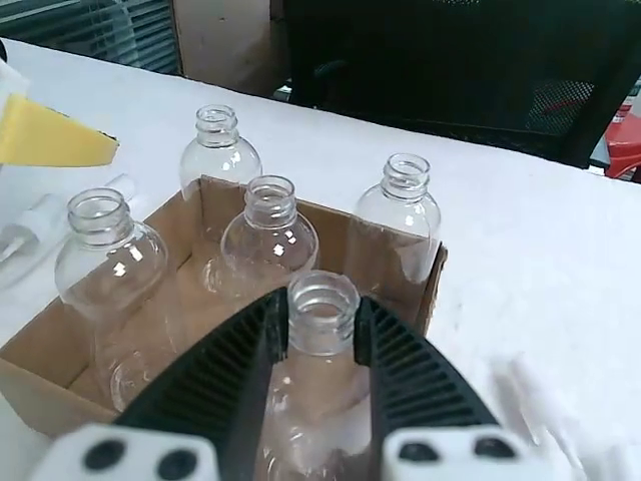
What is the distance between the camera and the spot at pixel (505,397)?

Approximately 24.9 cm.

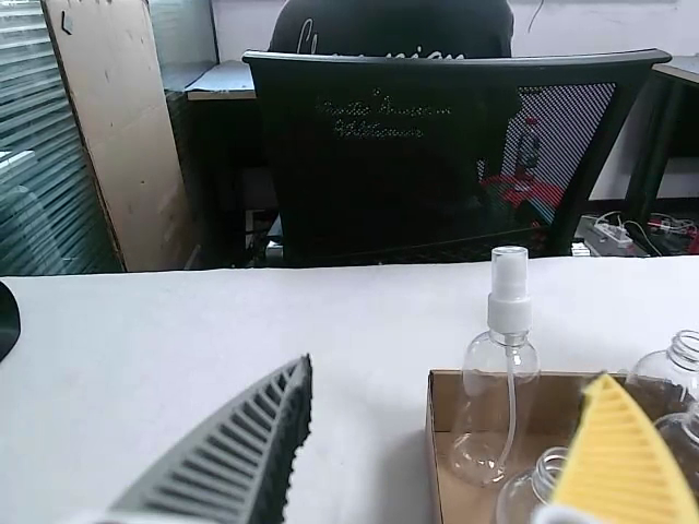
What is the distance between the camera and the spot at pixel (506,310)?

Approximately 22.5 cm.

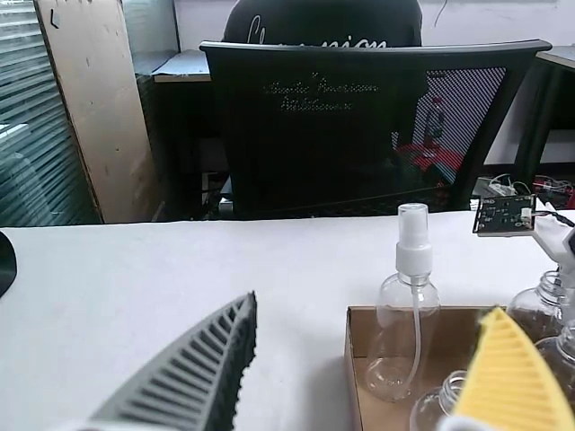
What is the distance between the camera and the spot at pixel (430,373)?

Approximately 32.1 cm.

